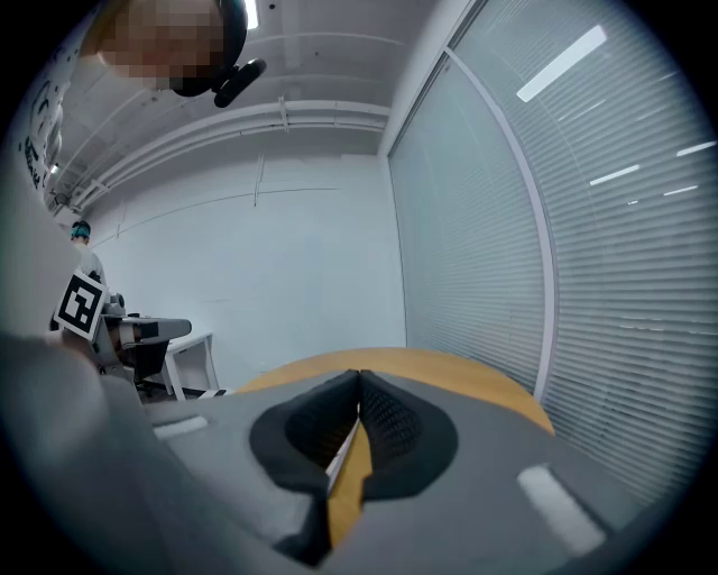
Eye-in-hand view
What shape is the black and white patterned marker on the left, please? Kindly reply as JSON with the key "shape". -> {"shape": "square"}
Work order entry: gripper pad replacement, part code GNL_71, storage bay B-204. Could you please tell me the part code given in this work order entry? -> The part code is GNL_71.
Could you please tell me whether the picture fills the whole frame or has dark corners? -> The corners of the frame are dark, as is typical of a very wide-angle lens.
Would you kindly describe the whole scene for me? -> This is a wide-angle indoor view of a room with white walls, overhead pipes and a large glazed partition with blinds on the right. A grey gripper with black textured fingers is in the foreground, in front of a wooden-coloured rounded surface. One person is partly visible at the top left with a blurred face, and another is in the background on the left.
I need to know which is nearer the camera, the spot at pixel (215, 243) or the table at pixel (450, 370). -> the table at pixel (450, 370)
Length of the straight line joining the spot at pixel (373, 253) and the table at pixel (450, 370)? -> 4.2 ft
